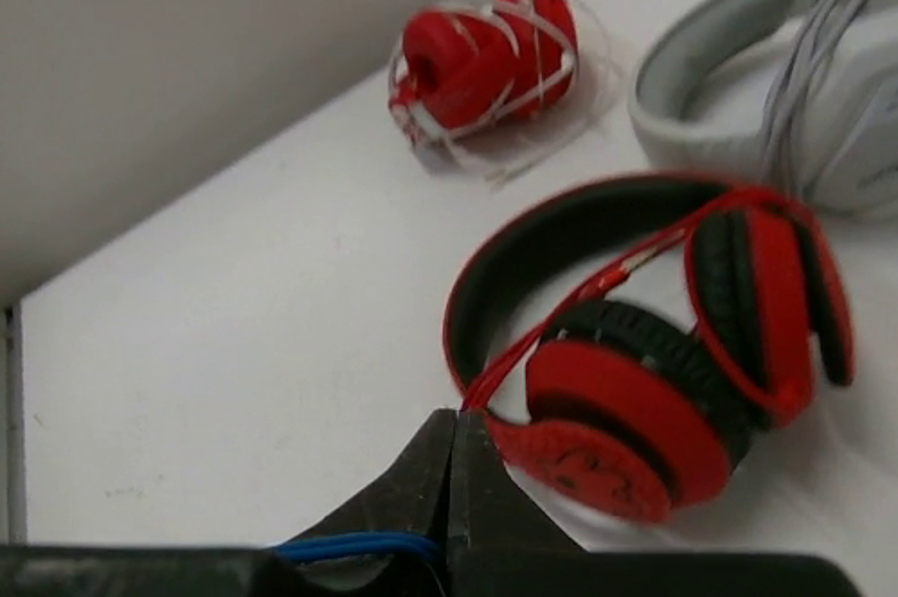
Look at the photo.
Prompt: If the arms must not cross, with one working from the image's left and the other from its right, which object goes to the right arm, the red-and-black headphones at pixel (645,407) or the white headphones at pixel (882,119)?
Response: The white headphones

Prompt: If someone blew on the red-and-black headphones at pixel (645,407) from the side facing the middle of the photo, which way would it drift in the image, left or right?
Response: Right

